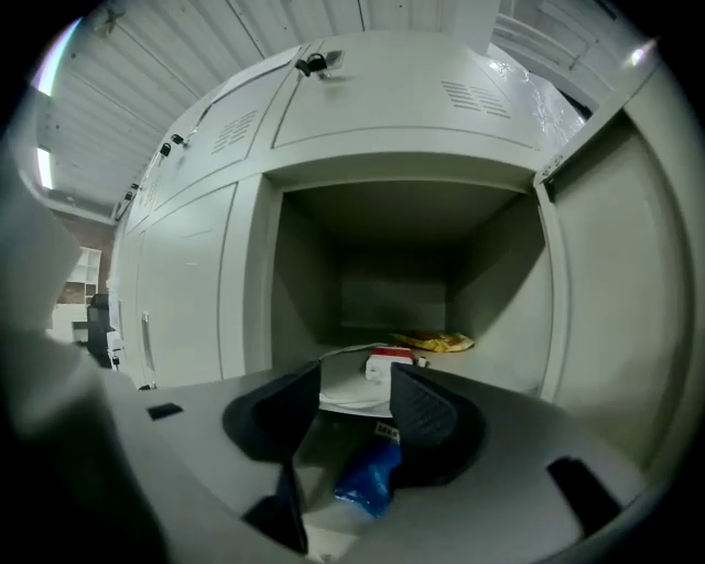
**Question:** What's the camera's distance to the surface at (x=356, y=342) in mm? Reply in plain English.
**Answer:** Roughly 366 millimetres.

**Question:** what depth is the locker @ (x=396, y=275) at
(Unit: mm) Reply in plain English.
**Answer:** 490 millimetres.

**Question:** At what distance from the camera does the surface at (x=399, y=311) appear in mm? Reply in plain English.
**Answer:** The surface at (x=399, y=311) sits about 480 millimetres away.

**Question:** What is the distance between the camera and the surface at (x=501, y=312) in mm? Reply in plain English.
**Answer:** The camera is 210 millimetres from the surface at (x=501, y=312).

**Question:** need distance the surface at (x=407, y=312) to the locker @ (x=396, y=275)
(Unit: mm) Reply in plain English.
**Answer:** The distance is about 113 millimetres.

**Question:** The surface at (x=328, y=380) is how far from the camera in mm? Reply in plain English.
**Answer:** I'd say 184 millimetres.

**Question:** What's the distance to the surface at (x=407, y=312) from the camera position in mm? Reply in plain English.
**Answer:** 477 millimetres.

